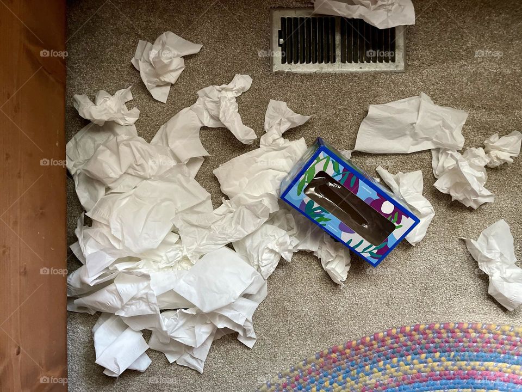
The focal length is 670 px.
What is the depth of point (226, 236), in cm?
123.9
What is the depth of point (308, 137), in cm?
128.2
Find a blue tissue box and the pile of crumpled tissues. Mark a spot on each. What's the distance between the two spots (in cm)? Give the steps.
Blue tissue box: at (347, 203), depth ≈ 119.1 cm
Pile of crumpled tissues: at (181, 227), depth ≈ 123.9 cm
Offset in the image plane ≈ 30.4 cm
Depth offset = 123.9 - 119.1 = 4.8 cm
Straight-line distance = √(offset in the image plane² + depth offset²) = √(30.4² + 4.8²) = 30.8 cm
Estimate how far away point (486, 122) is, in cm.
127.6
